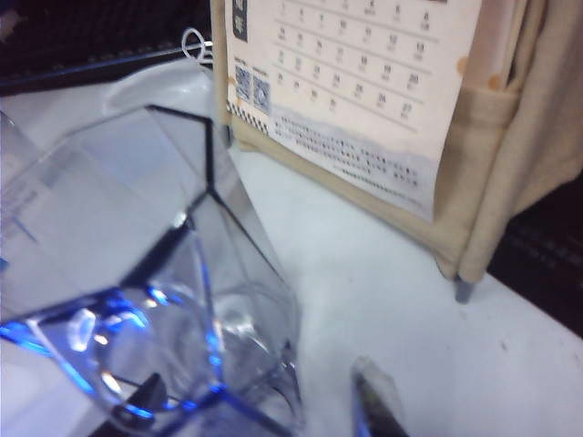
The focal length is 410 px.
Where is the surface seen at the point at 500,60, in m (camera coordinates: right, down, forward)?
(0.063, -0.048, 0.128)

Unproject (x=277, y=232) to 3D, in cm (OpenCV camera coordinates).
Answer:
(-1.1, 0.8, 22.4)

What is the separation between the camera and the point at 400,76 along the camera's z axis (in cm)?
15.1

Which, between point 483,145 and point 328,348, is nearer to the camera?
point 483,145

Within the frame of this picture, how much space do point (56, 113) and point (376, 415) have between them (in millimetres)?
432

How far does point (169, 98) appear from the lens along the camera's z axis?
1.031 ft

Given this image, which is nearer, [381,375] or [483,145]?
[483,145]

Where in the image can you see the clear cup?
[156,264]

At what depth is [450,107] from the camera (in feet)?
0.455

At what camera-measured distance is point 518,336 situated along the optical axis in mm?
156

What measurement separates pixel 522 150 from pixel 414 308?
77 mm

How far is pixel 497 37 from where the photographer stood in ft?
0.409

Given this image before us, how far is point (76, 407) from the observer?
18.8cm

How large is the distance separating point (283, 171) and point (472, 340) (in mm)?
143

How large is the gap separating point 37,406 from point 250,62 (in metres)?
0.204

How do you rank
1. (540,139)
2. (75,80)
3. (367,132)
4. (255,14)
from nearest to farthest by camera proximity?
(540,139) < (367,132) < (255,14) < (75,80)

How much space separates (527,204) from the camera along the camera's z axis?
0.497ft

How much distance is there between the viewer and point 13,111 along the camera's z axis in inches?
17.38
